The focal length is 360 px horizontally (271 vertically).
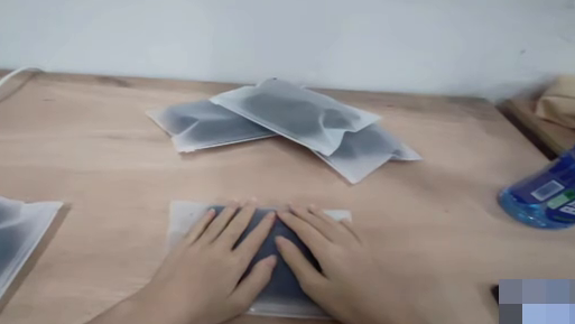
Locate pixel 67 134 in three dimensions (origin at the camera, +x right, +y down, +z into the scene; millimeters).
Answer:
(-296, -48, 430)

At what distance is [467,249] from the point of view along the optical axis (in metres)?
0.429

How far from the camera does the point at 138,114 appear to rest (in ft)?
1.587

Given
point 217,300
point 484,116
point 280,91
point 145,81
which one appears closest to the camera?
point 217,300

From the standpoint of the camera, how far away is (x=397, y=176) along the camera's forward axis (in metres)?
0.496

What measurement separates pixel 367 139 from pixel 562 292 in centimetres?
25.0

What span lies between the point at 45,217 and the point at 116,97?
0.276 m

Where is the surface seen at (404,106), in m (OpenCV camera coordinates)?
(0.174, -0.118, 0.616)

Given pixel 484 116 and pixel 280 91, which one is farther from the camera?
pixel 484 116

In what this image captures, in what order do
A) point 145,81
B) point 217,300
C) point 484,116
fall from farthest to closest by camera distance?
1. point 484,116
2. point 145,81
3. point 217,300

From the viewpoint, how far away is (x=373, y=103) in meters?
0.616

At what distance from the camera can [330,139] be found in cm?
44.7

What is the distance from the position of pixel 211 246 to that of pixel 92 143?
0.250m

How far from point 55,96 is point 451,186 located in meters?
0.566

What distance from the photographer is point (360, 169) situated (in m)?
0.462

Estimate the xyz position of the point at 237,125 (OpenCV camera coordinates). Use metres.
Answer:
(-0.066, -0.064, 0.461)

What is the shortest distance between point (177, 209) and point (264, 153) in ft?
0.499

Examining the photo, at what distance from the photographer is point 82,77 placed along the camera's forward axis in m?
0.529

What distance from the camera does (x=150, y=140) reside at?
0.454m

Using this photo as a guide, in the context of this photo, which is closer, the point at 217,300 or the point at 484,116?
the point at 217,300

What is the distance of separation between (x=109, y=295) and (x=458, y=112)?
589mm

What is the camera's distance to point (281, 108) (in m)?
0.463
